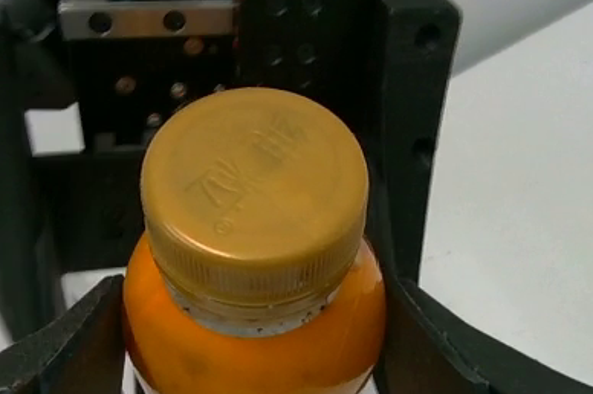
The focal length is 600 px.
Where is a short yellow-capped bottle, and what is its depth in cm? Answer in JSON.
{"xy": [254, 297], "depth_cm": 10.0}
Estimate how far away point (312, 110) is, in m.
0.11
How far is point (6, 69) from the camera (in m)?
0.15
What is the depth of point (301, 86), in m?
0.18
